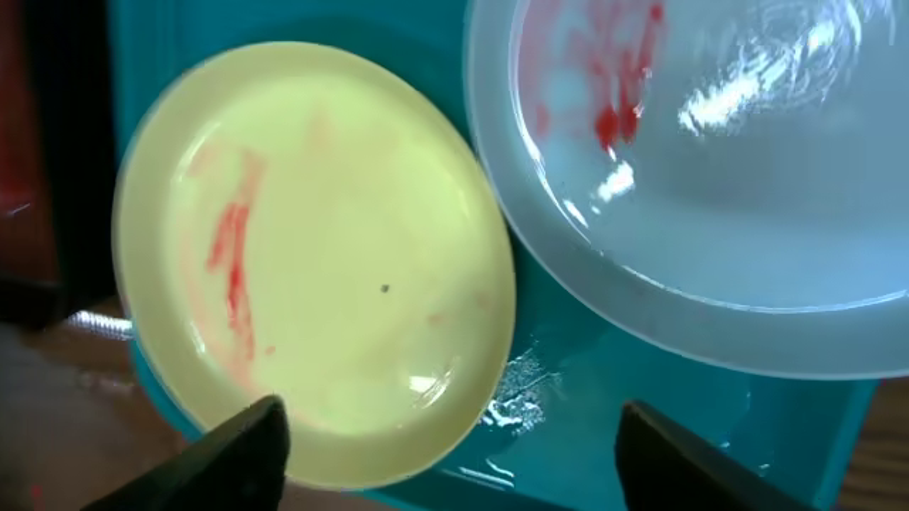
<question>lateral/vertical alignment correction for the blue plate at (712, 185)
In cm, please.</question>
<answer>right 8.8 / up 2.8</answer>
<question>The blue plate at (712, 185) — how far ahead of the fingertips along the approach axis, in cm? Number only.</question>
<answer>7.9</answer>
